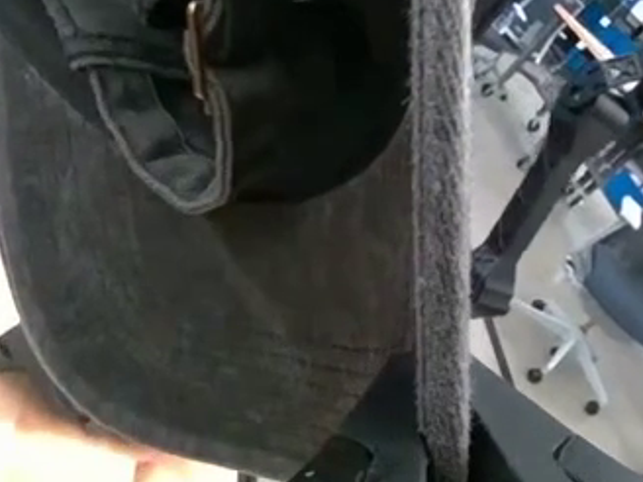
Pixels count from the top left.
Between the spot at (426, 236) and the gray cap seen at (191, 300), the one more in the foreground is the spot at (426, 236).
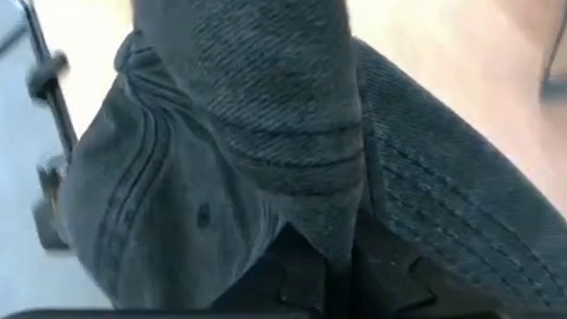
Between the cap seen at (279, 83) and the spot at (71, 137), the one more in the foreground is the cap seen at (279, 83).
